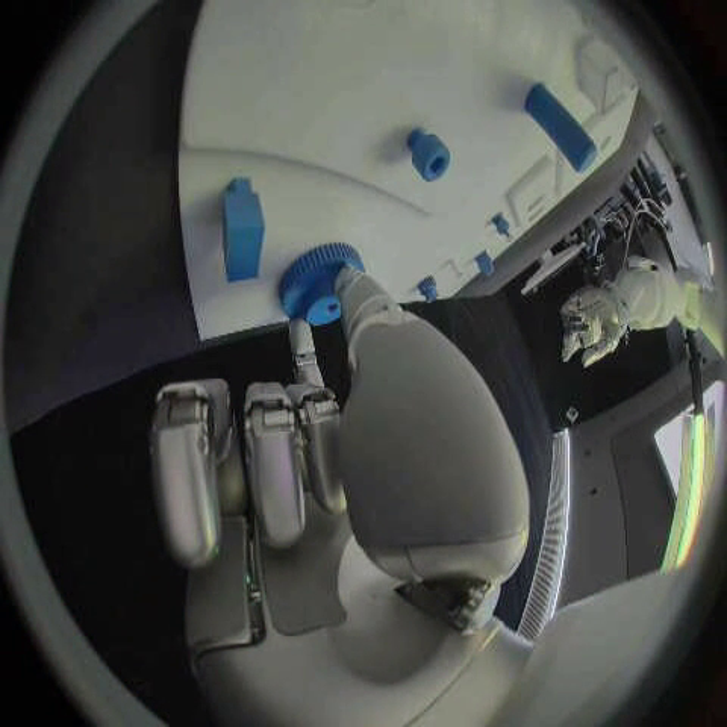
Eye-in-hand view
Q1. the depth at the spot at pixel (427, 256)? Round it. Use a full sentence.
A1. The camera sees the spot at pixel (427, 256) at a depth of 0.18 m.

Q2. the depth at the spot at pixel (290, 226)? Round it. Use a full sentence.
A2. The camera sees the spot at pixel (290, 226) at a depth of 0.08 m.

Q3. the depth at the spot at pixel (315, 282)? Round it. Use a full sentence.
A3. The camera sees the spot at pixel (315, 282) at a depth of 0.11 m.

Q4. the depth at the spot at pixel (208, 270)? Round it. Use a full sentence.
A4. The camera sees the spot at pixel (208, 270) at a depth of 0.08 m.

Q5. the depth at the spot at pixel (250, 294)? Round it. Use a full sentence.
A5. The camera sees the spot at pixel (250, 294) at a depth of 0.11 m.

